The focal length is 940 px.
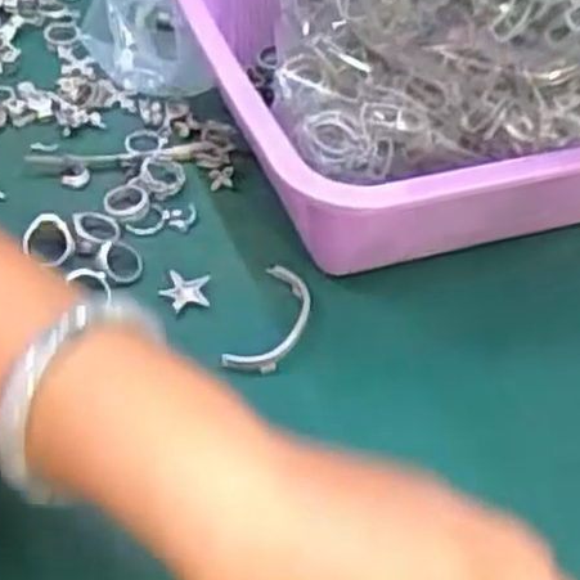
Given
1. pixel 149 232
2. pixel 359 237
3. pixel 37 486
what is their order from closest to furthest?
pixel 37 486 → pixel 359 237 → pixel 149 232

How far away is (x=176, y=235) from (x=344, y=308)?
0.092 metres

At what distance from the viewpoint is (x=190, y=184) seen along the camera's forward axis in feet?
1.643

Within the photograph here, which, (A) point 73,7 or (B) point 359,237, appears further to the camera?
(A) point 73,7

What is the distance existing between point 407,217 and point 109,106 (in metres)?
0.210

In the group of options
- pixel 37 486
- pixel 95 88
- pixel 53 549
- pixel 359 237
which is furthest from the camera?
pixel 95 88

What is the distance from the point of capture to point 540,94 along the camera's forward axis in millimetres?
403

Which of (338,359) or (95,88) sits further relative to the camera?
(95,88)

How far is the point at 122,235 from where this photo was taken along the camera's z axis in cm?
46.6

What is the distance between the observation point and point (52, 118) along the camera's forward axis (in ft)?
1.694

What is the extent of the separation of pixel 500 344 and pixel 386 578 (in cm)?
21.8

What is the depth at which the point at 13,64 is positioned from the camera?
1.817ft

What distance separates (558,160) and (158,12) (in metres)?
0.281

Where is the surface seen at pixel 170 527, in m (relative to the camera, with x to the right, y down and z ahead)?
(-0.032, 0.064, 0.251)

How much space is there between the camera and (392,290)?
0.470 m

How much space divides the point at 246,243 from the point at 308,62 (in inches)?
3.63

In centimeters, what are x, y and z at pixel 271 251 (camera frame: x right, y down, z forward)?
(-1.0, -1.9, 46.6)

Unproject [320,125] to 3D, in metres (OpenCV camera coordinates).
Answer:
(0.013, -0.076, 0.437)

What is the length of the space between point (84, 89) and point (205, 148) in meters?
0.089

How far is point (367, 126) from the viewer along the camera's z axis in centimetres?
42.9

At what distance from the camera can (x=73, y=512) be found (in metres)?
0.367

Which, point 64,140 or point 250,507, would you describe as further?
point 64,140

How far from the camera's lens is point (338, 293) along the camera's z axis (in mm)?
463
